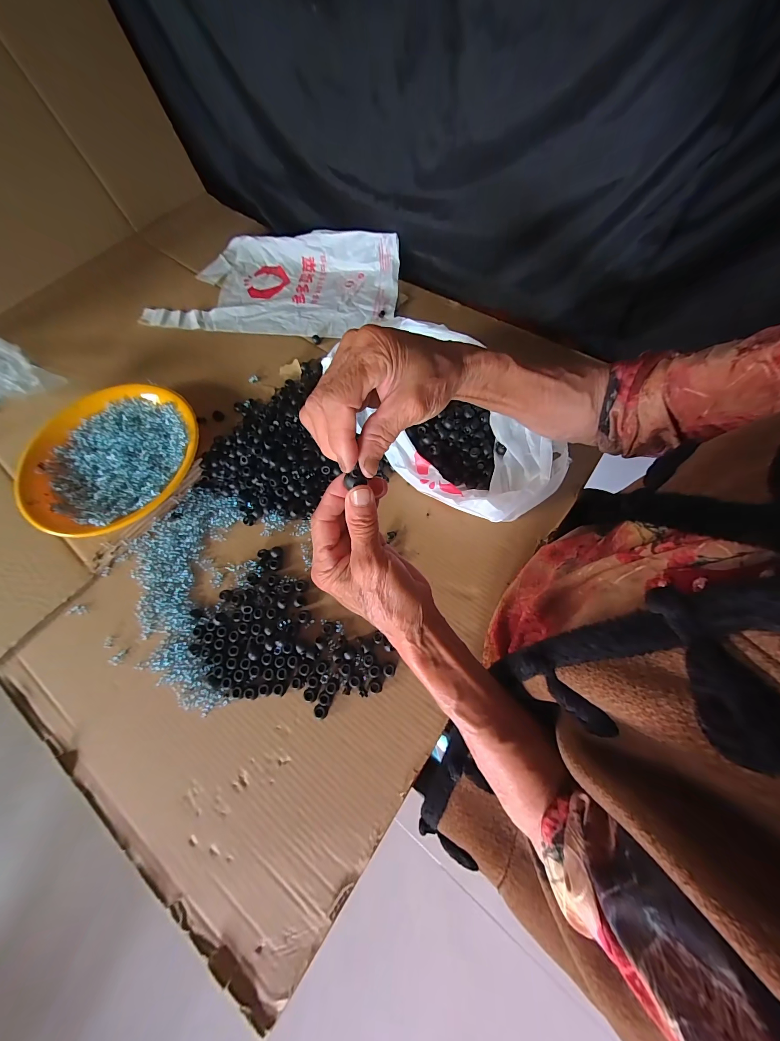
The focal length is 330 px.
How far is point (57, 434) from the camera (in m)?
0.465
